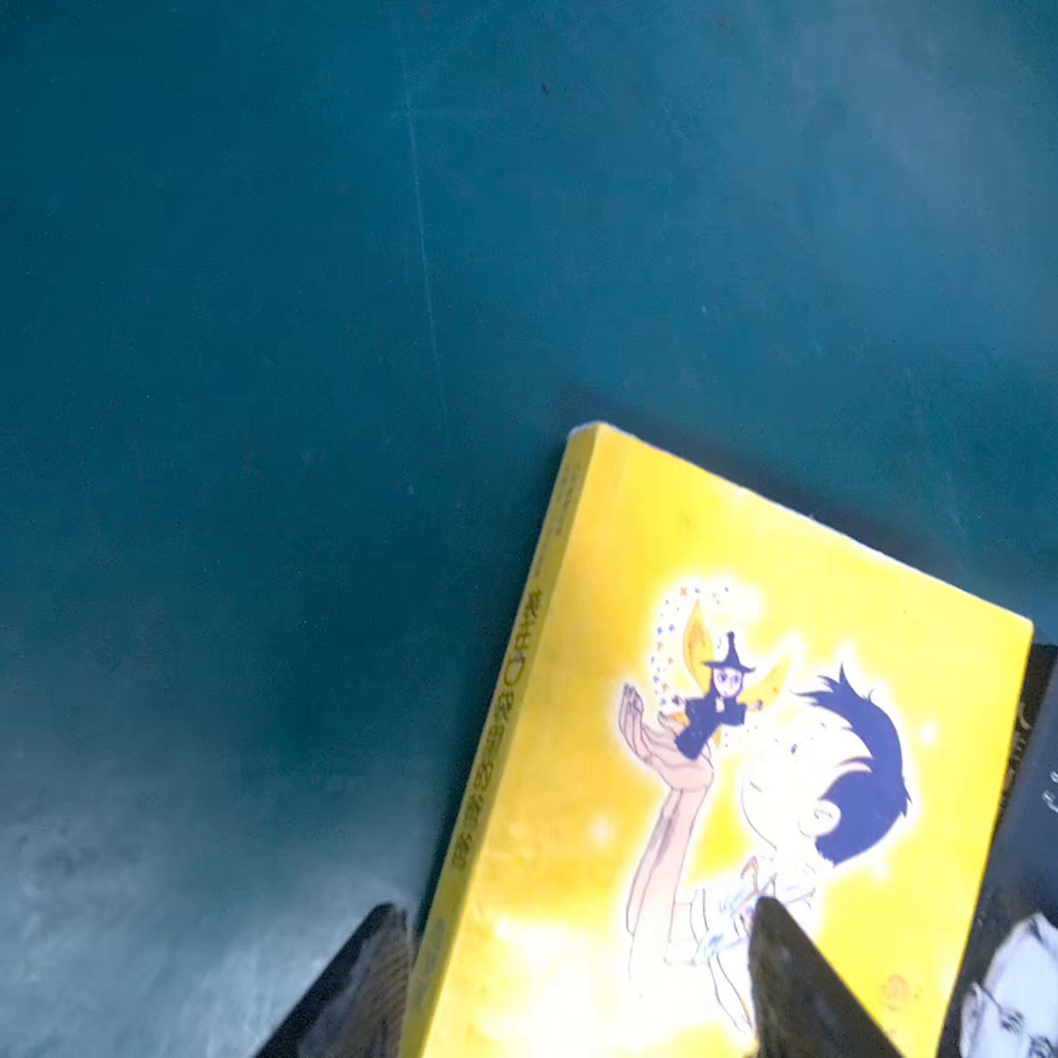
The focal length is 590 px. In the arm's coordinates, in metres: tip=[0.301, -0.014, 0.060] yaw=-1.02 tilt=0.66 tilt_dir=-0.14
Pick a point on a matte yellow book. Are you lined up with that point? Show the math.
Matte yellow book: pixel (750, 733)
Going straight down, the gripper lands at: (510, 802)
Offset right in the picture ≈ 0.062 m
Offset up in the picture ≈ 0.006 m
Picture right, in the arm's axes = (cos(yaw), sin(yaw)) = (cos(-1.02), sin(-1.02)) = (0.523, -0.852)
Picture up, in the arm's axes = (-sin(yaw), cos(yaw)) = (0.852, 0.523)
Move = offset right · picture right + offset up · picture up = 0.062 · (0.523, -0.852) + 0.006 · (0.852, 0.523) = (0.038, -0.050) m
Goal = tip + move = (0.301, -0.014) + (0.038, -0.050) = (0.339, -0.064) m
Distance to move = √(0.038² + (-0.050)²) = 0.063 m
Lined up (within 0.02 m)? 0.063 ≥ 0.02, so no
